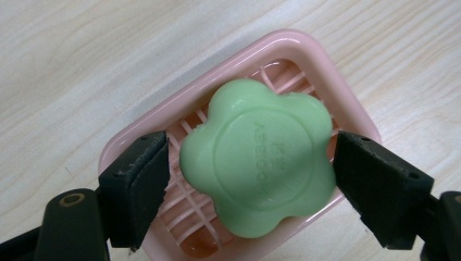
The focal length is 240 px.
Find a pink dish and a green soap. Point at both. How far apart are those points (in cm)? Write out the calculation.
Pink dish: pixel (285, 61), depth ~ 12.5 cm
Green soap: pixel (254, 162), depth ~ 8.9 cm
Gap in the image plane ~ 5.3 cm
Depth gap = 12.5 - 8.9 = 3.6 cm
Total distance = sqrt(gap in the image plane**2 + depth gap**2) = sqrt(5.3**2 + 3.6**2) = 6.4 cm
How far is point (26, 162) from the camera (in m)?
0.14
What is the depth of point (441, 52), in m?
0.14
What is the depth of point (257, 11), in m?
0.14
